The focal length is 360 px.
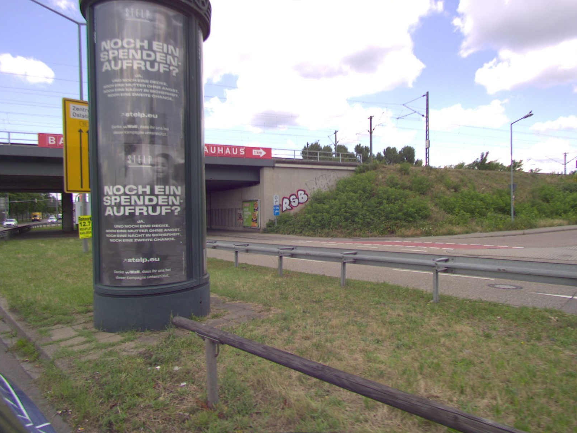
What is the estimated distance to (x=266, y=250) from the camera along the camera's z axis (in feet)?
30.2

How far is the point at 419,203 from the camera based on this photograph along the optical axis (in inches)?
1121

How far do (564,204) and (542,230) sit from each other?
1394cm

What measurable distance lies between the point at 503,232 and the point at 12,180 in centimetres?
3885

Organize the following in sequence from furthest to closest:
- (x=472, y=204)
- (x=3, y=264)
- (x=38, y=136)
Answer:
(x=472, y=204) → (x=38, y=136) → (x=3, y=264)

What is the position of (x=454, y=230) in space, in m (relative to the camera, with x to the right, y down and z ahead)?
(12.37, 1.00, 26.43)

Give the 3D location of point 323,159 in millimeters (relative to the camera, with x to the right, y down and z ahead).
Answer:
(3499, -5524, 35792)

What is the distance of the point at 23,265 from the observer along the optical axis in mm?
11882

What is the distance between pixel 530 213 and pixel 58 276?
35.1m

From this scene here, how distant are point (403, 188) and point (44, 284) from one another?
2965 cm

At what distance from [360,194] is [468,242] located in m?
10.3

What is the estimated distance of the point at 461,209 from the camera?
30.4 metres

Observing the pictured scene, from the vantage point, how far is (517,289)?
26.6 feet

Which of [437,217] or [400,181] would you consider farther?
[400,181]

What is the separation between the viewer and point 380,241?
2529cm

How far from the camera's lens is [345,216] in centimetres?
2883

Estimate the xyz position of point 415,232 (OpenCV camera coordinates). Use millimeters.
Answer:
(9532, 1157, 26581)

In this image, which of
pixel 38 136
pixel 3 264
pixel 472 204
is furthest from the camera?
pixel 472 204

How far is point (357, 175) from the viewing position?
121 ft

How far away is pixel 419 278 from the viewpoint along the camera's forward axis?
31.5 feet

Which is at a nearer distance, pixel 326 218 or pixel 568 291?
pixel 568 291

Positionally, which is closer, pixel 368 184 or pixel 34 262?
pixel 34 262

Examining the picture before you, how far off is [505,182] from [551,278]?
145ft
